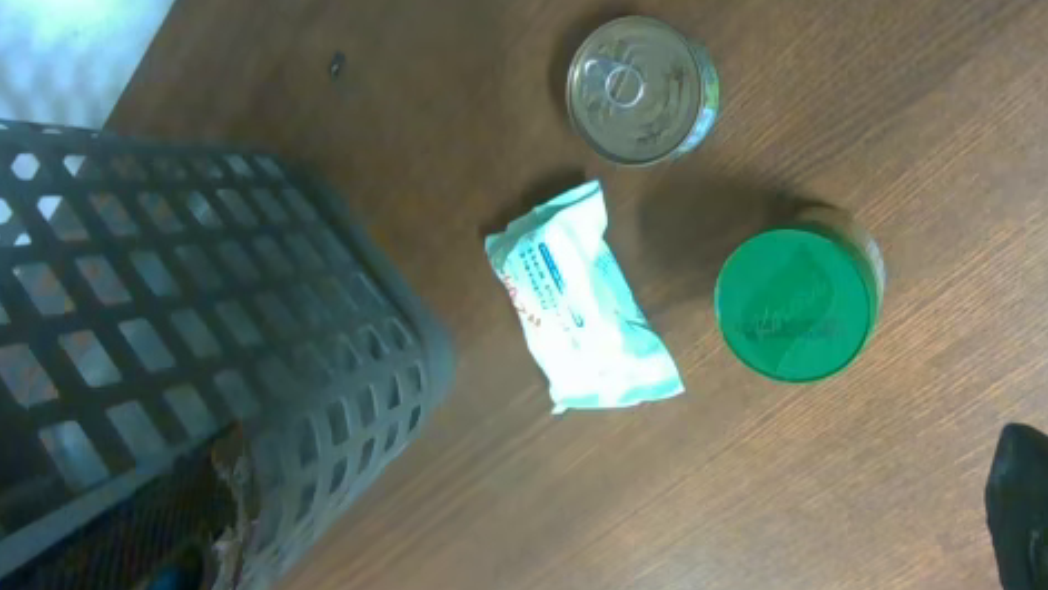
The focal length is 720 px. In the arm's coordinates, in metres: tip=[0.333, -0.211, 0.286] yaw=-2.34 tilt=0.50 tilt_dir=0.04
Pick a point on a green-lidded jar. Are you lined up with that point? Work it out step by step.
Green-lidded jar: at (799, 290)
Going straight down, the gripper lands at: (826, 238)
Error right in the image ≈ -0.010 m
Error up in the image ≈ -0.022 m
Image right, in the arm's axes = (cos(yaw), sin(yaw)) = (cos(-2.34), sin(-2.34)) = (-0.696, -0.718)
Image up, in the arm's axes = (-sin(yaw), cos(yaw)) = (0.718, -0.696)
Move = error right × image right + error up × image up = -0.010 × (-0.696, -0.718) + (-0.022) × (0.718, -0.696) = (-0.009, 0.022) m
Target = tip + move = (0.333, -0.211) + (-0.009, 0.022) = (0.324, -0.189) m
Distance to move = √((-0.009)² + 0.022²) = 0.024 m
Lined up (within 0.02 m)? 0.024 ≥ 0.02, so no
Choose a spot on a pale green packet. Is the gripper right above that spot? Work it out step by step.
Pale green packet: at (597, 350)
Going straight down, the gripper lands at: (826, 238)
Error right in the image ≈ -0.121 m
Error up in the image ≈ -0.073 m
Image right, in the arm's axes = (cos(yaw), sin(yaw)) = (cos(-2.34), sin(-2.34)) = (-0.696, -0.718)
Image up, in the arm's axes = (-sin(yaw), cos(yaw)) = (0.718, -0.696)
Move = error right × image right + error up × image up = -0.121 × (-0.696, -0.718) + (-0.073) × (0.718, -0.696) = (0.032, 0.138) m
Target = tip + move = (0.333, -0.211) + (0.032, 0.138) = (0.365, -0.073) m
Distance to move = √(0.032² + 0.138²) = 0.142 m
Lined up (within 0.02 m)? 0.142 ≥ 0.02, so no
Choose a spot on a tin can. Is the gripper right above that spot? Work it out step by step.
Tin can: at (641, 85)
Going straight down, the gripper lands at: (826, 238)
Error right in the image ≈ -0.099 m
Error up in the image ≈ 0.066 m
Image right, in the arm's axes = (cos(yaw), sin(yaw)) = (cos(-2.34), sin(-2.34)) = (-0.696, -0.718)
Image up, in the arm's axes = (-sin(yaw), cos(yaw)) = (0.718, -0.696)
Move = error right × image right + error up × image up = -0.099 × (-0.696, -0.718) + 0.066 × (0.718, -0.696) = (0.116, 0.025) m
Target = tip + move = (0.333, -0.211) + (0.116, 0.025) = (0.449, -0.186) m
Distance to move = √(0.116² + 0.025²) = 0.119 m
Lined up (within 0.02 m)? 0.119 ≥ 0.02, so no
